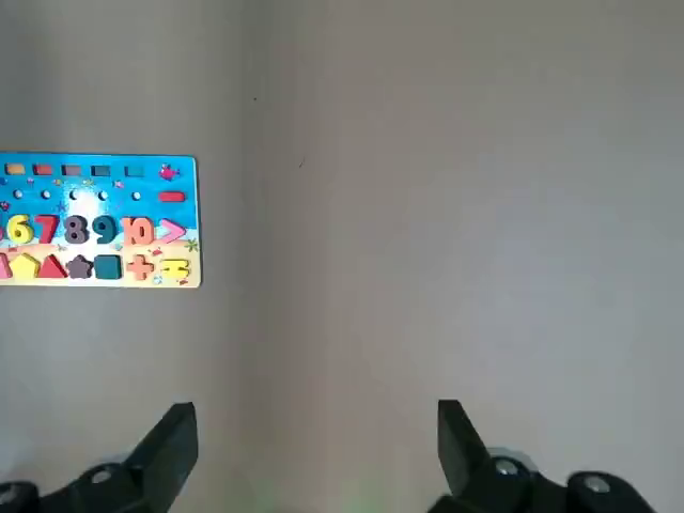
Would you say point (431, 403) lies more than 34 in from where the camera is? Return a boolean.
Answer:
false
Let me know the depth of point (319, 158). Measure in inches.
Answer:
21.5
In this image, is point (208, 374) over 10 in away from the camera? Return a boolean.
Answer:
true
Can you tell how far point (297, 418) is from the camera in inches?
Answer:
24.0
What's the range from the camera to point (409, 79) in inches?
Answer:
20.6
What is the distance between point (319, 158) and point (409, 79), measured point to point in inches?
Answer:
6.0
